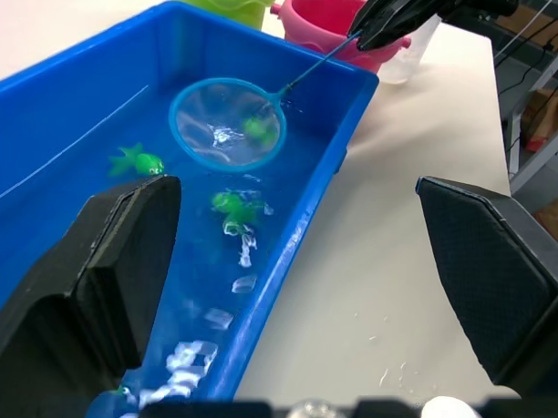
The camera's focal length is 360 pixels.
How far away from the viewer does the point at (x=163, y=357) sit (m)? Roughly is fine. 0.19 m
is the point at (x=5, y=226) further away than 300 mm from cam no
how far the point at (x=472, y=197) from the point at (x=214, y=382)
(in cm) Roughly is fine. 11 cm
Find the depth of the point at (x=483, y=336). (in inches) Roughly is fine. 3 in
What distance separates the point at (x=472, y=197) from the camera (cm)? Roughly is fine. 8 cm
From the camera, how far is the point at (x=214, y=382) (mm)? 135 mm
